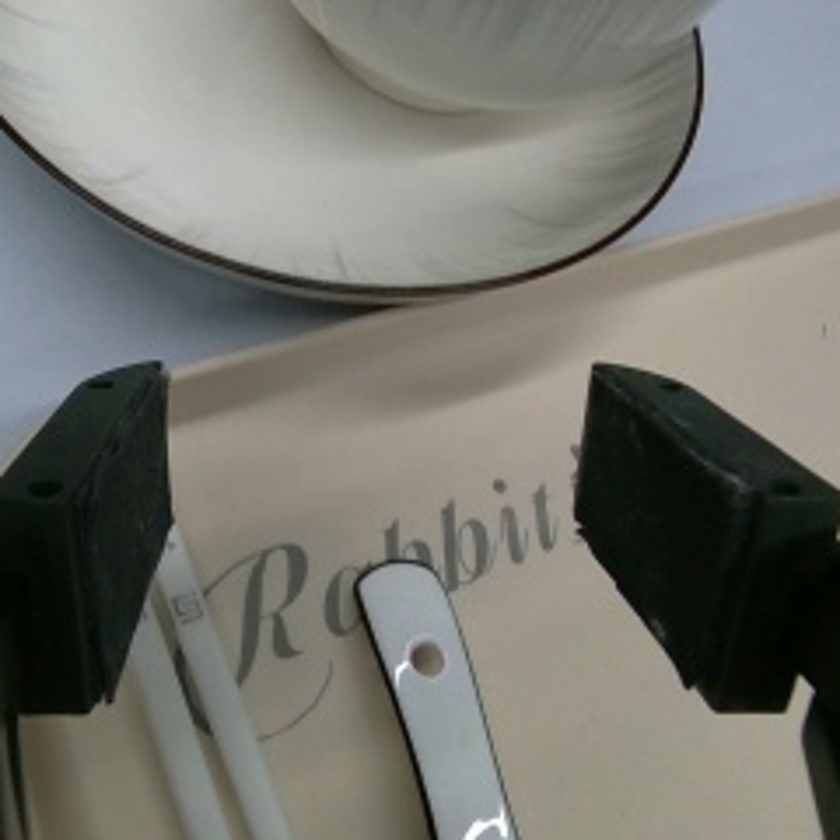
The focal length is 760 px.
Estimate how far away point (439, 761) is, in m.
0.140
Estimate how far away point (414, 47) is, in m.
0.147
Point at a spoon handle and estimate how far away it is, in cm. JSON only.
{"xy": [442, 698], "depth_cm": 14.4}
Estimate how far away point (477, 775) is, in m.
0.141
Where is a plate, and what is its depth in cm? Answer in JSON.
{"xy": [285, 194], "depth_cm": 17.5}
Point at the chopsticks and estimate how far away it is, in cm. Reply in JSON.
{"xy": [225, 708], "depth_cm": 13.5}
